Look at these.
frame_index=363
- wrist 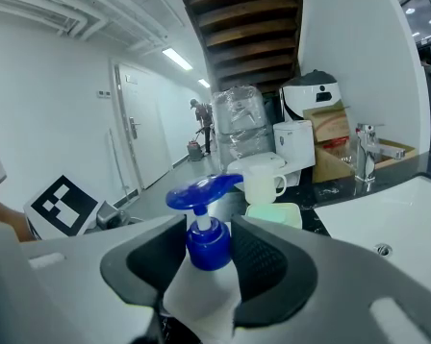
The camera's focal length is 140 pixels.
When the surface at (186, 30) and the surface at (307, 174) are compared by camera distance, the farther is the surface at (186, 30).
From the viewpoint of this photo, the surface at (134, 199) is 6.2 feet away.
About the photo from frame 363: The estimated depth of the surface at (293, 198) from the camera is 1.2 feet.
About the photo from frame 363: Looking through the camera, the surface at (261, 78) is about 6.2 feet away.
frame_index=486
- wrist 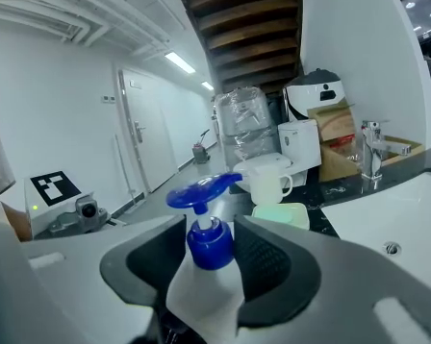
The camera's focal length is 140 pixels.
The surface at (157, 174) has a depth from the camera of 7.7 feet.
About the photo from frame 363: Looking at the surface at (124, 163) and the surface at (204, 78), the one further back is the surface at (204, 78).
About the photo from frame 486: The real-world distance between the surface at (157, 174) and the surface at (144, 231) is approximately 8.1 feet.
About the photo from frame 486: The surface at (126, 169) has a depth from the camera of 5.8 feet.
